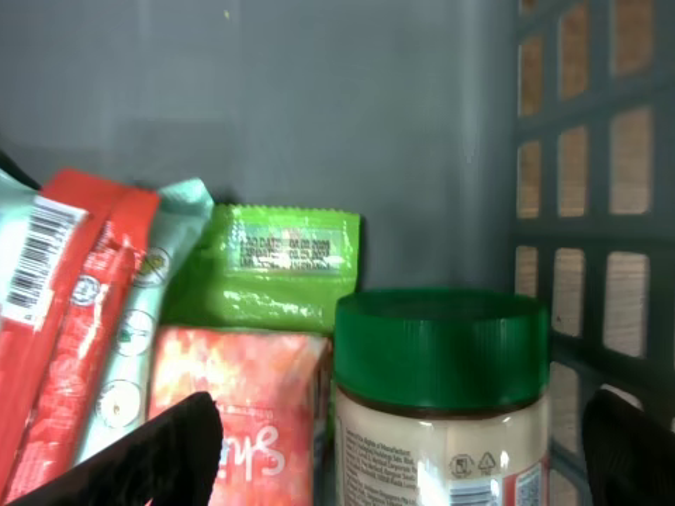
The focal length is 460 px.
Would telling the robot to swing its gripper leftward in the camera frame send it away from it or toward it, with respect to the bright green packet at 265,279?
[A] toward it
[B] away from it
A

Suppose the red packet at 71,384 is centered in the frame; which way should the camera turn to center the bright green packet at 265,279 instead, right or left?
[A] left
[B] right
B

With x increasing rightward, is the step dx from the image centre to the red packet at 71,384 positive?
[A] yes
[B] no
B

